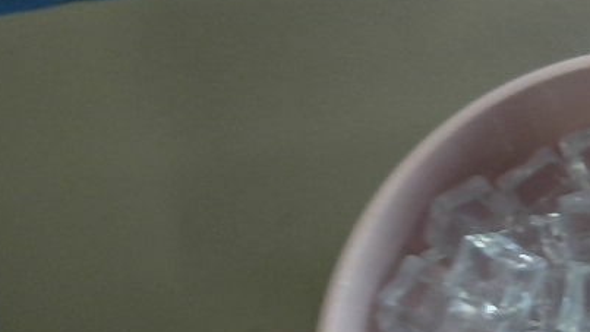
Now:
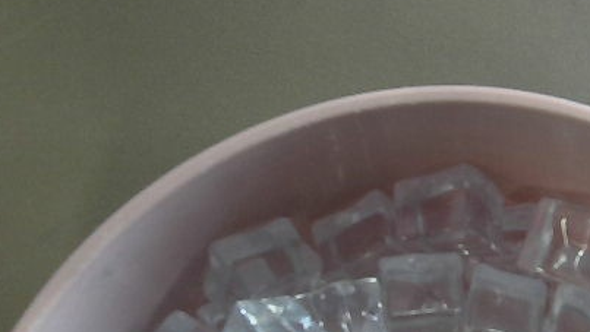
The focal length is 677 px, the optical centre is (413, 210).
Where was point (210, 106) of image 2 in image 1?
[390, 103]
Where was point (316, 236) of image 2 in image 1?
[502, 188]
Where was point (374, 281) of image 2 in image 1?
[555, 215]
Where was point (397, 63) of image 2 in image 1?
[534, 47]
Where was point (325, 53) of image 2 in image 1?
[475, 48]
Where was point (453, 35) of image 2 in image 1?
[577, 17]
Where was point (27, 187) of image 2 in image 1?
[262, 186]
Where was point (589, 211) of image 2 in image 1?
out of view
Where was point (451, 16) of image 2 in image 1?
[573, 1]
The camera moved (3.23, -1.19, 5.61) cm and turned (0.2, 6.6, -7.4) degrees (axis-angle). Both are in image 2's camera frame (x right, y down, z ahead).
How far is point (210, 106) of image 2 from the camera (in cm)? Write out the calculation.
Same point in image 1: (390, 103)
Lens distortion: small
With the camera's turn undone = (390, 103) rotated by (-0.2, -6.6, 7.4) degrees = (326, 97)
Disparity in x = 326 - 210 = 116 px
Pixels from centre = 326 - 413 = -87 px
Depth = (focal length * move right - pixels from centre * move ahead) / disparity = (677 * 3.23 - (-87) * 5.61) / 116 = (2186.71 - (-488.07)) / 116 = 2674.78 / 116 = 23.1 cm
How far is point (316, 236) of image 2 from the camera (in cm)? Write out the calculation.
Same point in image 1: (502, 188)
Lens distortion: small
With the camera's turn undone = (502, 188) rotated by (-0.2, -6.6, 7.4) degrees = (426, 197)
Disparity in x = 426 - 316 = 110 px
Pixels from centre = 426 - 413 = 13 px
Depth = (focal length * move right - pixels from centre * move ahead) / disparity = (677 * 3.23 - 13 * 5.61) / 110 = (2186.71 - 72.93) / 110 = 2113.78 / 110 = 19.2 cm
